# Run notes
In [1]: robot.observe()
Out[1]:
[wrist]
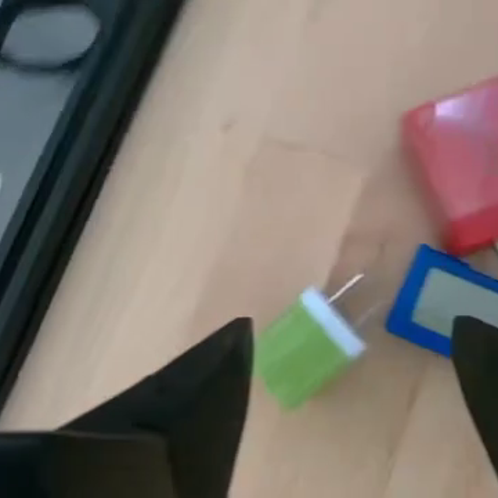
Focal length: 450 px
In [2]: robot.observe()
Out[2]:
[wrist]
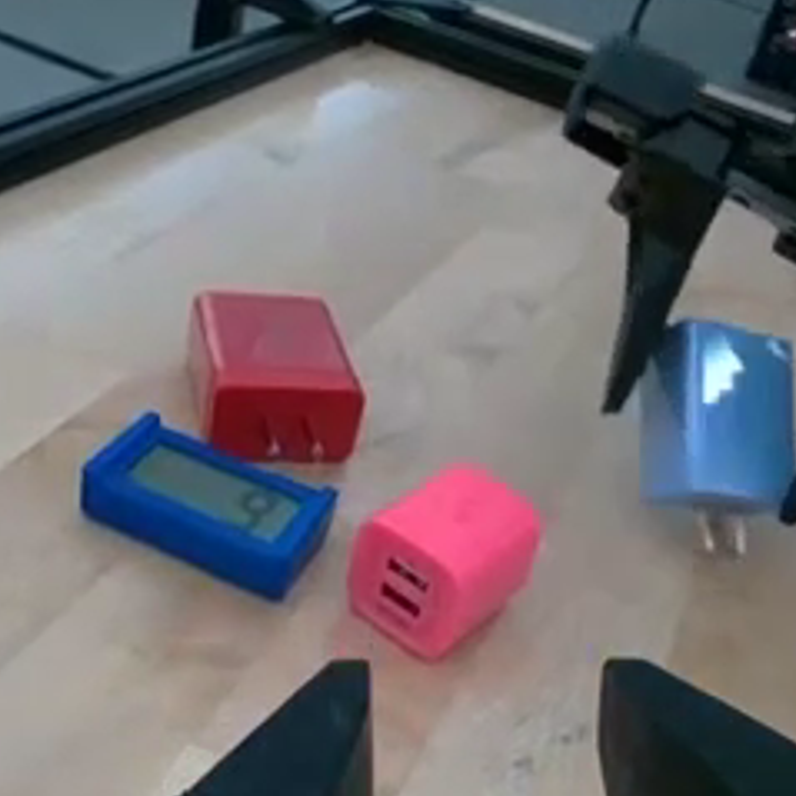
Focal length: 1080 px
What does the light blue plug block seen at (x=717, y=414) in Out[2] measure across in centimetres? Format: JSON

{"answer_cm": 4.7}

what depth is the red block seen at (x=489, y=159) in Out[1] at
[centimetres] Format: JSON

{"answer_cm": 15.0}

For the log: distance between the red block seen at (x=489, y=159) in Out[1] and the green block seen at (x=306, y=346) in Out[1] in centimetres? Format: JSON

{"answer_cm": 8.7}

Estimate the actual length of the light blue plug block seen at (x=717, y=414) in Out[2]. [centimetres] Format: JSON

{"answer_cm": 7.3}

